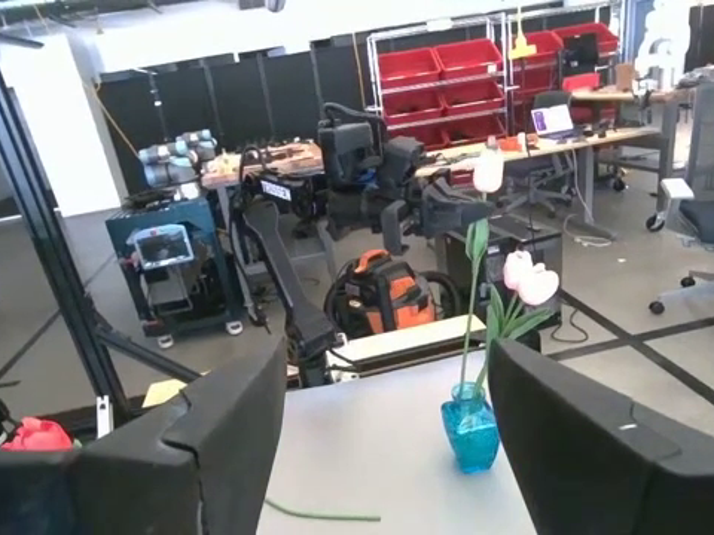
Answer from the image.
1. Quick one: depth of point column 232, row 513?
0.07 meters.
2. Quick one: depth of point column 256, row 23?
4.50 meters.
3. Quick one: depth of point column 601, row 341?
2.40 meters.
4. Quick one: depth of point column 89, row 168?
4.74 meters.
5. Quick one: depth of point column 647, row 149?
3.84 meters.
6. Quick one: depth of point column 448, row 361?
0.93 meters.
